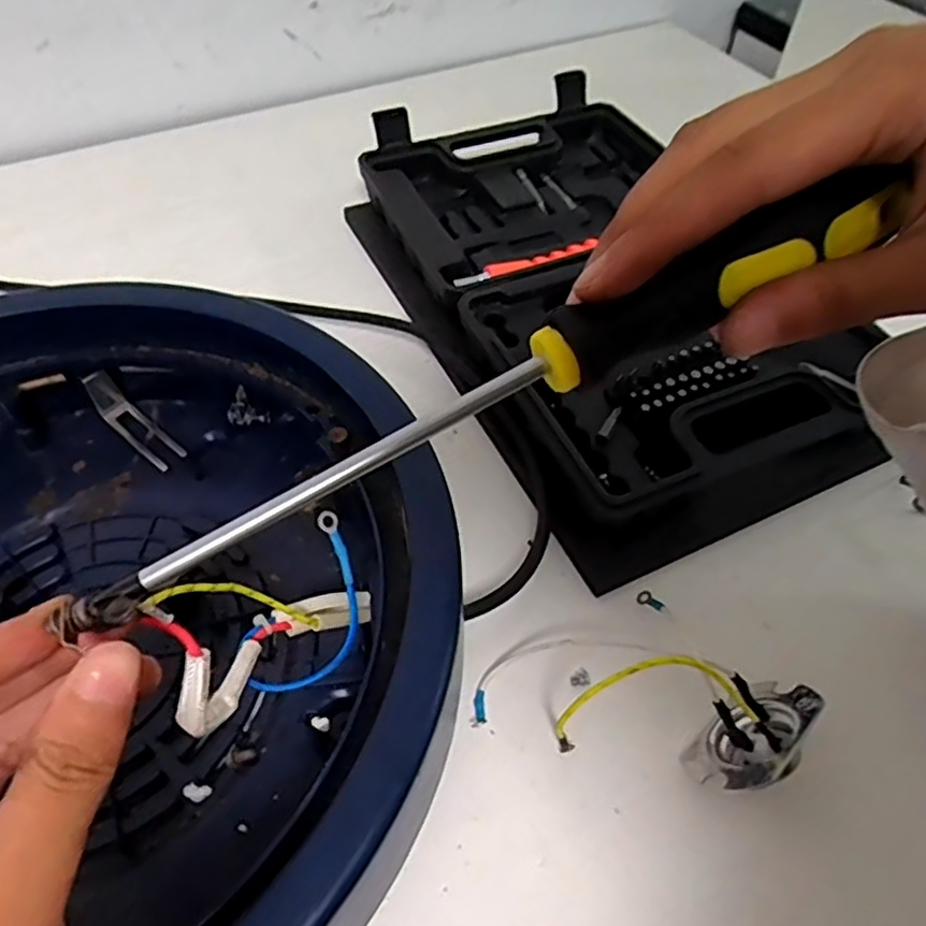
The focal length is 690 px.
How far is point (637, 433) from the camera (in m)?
0.419
